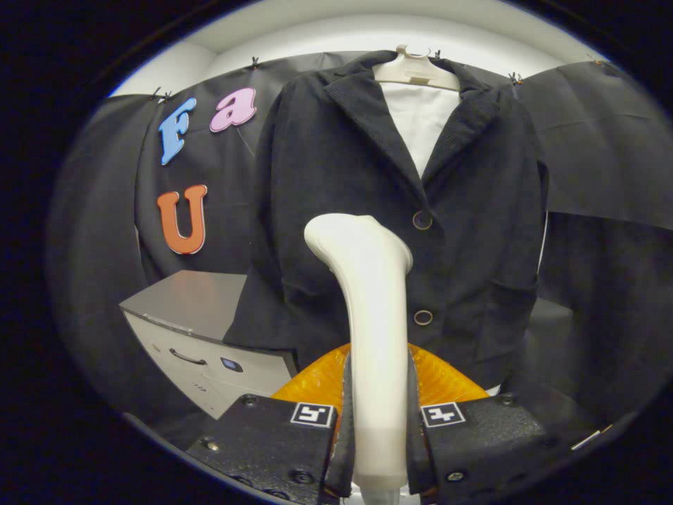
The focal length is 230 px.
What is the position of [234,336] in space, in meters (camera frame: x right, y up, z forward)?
(-0.159, -0.138, 0.289)

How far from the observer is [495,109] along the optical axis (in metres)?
0.192

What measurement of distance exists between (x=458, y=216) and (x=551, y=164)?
27.59 inches

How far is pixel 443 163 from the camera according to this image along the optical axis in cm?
21.6

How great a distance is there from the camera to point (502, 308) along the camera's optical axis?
22.4 centimetres

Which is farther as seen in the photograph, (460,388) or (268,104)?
(268,104)

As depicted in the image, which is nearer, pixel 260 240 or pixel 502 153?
pixel 502 153

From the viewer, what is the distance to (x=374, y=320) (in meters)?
0.115

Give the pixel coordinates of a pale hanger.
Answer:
(420,70)

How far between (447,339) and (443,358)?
3.6cm

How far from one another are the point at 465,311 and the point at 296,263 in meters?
0.211

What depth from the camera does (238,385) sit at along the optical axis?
343mm

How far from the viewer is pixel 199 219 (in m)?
0.797

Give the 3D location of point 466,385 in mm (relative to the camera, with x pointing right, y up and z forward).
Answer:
(55, -71, 72)

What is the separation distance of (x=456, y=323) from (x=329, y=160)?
0.882ft

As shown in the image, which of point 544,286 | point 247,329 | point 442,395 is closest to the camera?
point 442,395

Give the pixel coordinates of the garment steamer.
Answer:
(374,308)

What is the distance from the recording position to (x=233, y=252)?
82.2 centimetres

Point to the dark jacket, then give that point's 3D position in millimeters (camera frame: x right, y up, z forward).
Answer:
(350, 175), at (12, 95, 231)

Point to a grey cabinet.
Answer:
(188, 308)

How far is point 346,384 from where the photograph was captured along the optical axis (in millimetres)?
89
